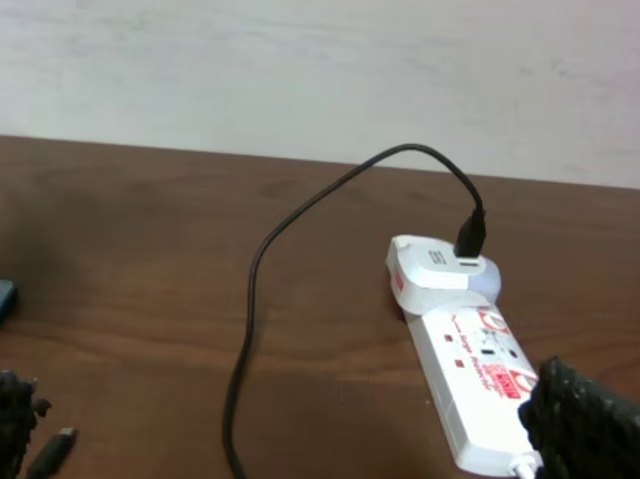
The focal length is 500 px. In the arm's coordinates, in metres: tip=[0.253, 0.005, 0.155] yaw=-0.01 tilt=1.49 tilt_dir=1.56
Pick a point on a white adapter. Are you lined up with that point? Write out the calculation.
White adapter: pixel (444, 285)
Spot straight below the gripper: below the picture
Offset right in the picture ≈ 0.125 m
Offset up in the picture ≈ 0.218 m
Picture right, in the arm's axes = (cos(yaw), sin(yaw)) = (cos(-0.01), sin(-0.01)) = (1.000, -0.010)
Picture up, in the arm's axes = (-sin(yaw), cos(yaw)) = (0.010, 1.000)
Move = offset right · picture right + offset up · picture up = 0.125 · (1.000, -0.010) + 0.218 · (0.010, 1.000) = (0.127, 0.217) m
New position = tip + move = (0.253, 0.005) + (0.127, 0.217) = (0.380, 0.222) m
Distance to move = √(0.127² + 0.217²) = 0.251 m
Lined up (within 0.02 m)? 0.251 ≥ 0.02, so no
